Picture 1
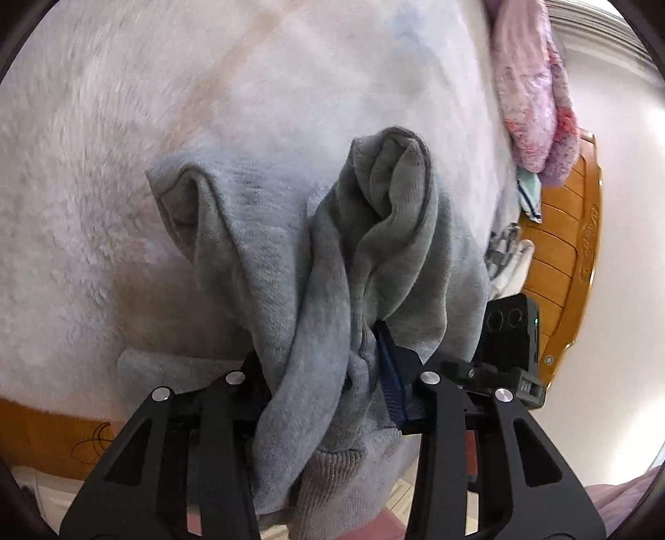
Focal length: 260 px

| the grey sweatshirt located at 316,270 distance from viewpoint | 0.098 meters. |
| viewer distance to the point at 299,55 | 0.124 meters. |
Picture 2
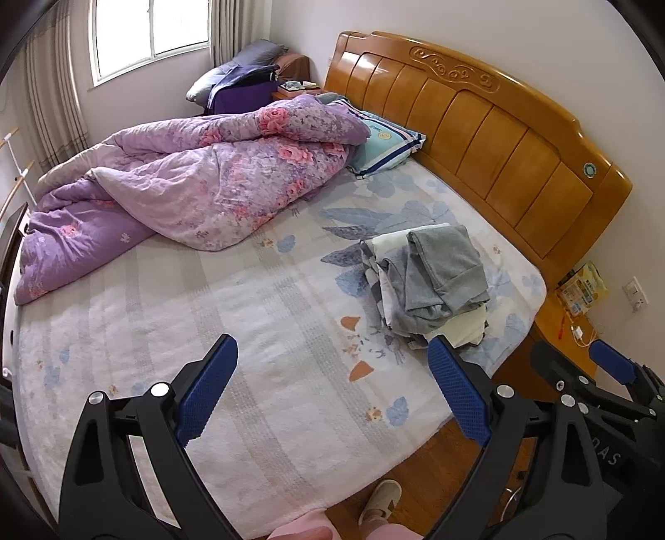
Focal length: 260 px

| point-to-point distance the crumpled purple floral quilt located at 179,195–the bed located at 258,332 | 0.455 meters. |
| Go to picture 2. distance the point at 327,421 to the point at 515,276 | 0.803 meters. |
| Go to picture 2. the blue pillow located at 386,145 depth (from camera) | 0.958 meters. |
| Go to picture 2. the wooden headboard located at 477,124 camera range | 0.775 meters. |
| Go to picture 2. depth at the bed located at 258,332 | 0.596 meters. |
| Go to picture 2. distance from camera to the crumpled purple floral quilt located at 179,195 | 0.626 meters. |
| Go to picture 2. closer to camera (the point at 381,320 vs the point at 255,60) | The point at 381,320. |
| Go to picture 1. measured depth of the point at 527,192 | 0.909 meters. |
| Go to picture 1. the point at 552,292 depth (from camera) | 1.012 meters. |
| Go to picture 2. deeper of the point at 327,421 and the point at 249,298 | The point at 249,298. |
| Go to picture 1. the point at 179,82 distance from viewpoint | 0.087 meters. |
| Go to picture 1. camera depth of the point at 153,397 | 0.064 meters. |
